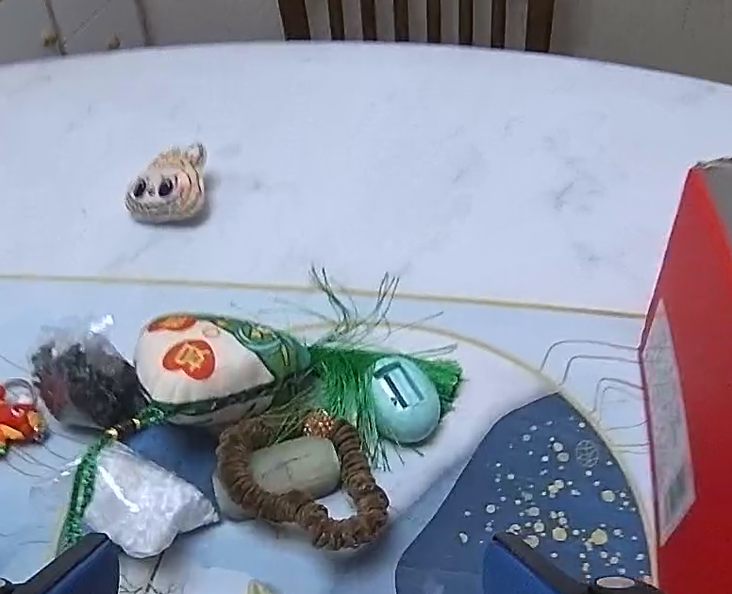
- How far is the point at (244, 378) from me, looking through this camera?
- approx. 28.7 cm
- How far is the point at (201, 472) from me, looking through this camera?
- approx. 29.1 cm
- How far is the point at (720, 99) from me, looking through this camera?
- approx. 51.4 cm
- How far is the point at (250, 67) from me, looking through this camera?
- approx. 57.0 cm
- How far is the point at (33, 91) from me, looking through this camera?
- approx. 59.0 cm
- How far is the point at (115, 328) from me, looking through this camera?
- approx. 36.0 cm
